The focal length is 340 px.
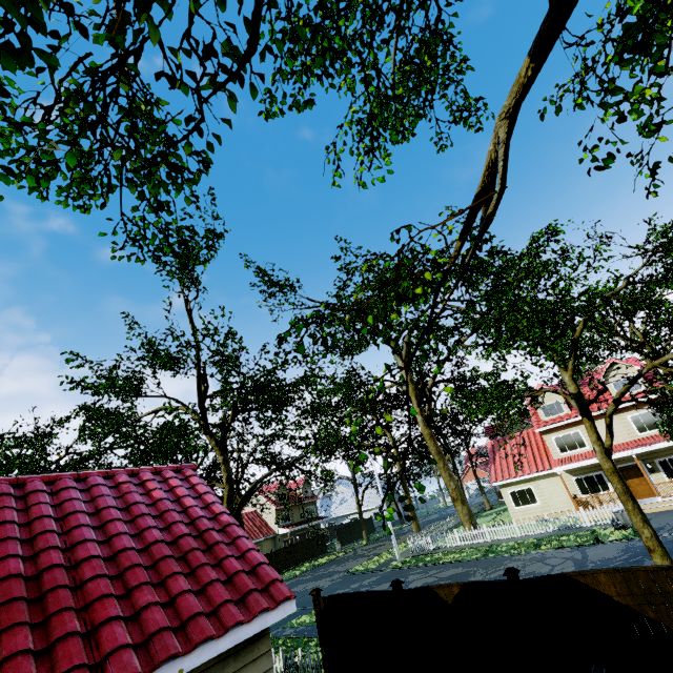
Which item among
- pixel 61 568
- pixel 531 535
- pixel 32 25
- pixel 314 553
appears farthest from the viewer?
pixel 314 553

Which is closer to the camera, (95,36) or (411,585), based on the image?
(95,36)

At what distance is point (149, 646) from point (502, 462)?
30863 mm

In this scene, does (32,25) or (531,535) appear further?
(531,535)

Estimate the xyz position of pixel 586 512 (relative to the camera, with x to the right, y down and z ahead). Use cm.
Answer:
(1693, 1194, 2281)

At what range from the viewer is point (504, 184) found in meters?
3.21

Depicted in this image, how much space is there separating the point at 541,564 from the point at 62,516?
20278 mm

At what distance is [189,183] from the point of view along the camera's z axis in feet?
27.8

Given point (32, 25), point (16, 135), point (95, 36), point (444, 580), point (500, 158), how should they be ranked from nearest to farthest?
point (32, 25) < point (500, 158) < point (95, 36) < point (16, 135) < point (444, 580)

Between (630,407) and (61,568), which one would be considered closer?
(61,568)

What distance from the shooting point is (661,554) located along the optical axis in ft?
34.1

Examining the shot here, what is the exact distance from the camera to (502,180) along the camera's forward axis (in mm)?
3191

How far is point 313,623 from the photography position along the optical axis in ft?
54.7

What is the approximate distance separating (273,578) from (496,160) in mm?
7886

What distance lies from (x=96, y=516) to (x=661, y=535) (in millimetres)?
23694

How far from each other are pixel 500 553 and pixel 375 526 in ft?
124

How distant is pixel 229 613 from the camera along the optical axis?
564 cm

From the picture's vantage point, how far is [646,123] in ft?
10.3

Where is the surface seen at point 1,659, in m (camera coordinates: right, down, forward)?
(-4.01, 3.87, 4.03)

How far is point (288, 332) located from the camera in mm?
3592

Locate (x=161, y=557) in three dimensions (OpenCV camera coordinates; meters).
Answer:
(-3.23, 4.09, 6.21)

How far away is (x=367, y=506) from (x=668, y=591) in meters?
54.7

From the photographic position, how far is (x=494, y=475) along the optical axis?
94.1ft
